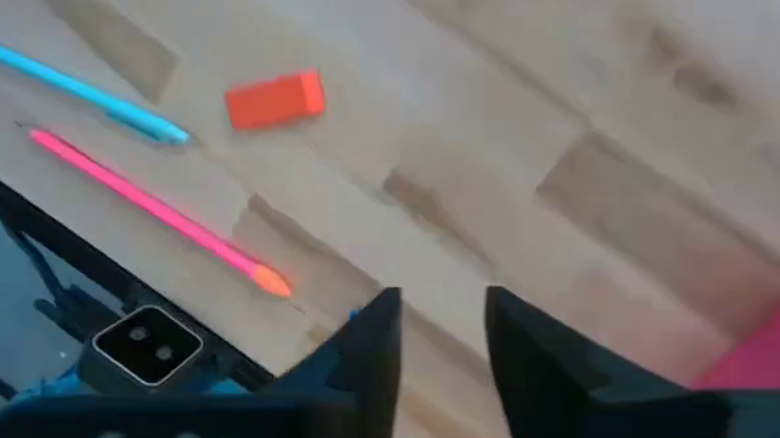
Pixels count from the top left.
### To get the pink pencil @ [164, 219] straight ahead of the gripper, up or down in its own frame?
down

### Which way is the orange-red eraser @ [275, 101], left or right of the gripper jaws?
left

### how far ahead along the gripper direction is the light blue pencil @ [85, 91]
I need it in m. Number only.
0.149

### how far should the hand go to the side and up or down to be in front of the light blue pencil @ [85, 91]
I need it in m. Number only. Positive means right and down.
(-0.189, -0.047)

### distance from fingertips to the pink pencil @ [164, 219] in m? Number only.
0.205

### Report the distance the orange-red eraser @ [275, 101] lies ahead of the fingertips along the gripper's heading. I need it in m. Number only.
0.130

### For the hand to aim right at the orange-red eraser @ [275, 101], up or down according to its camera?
up

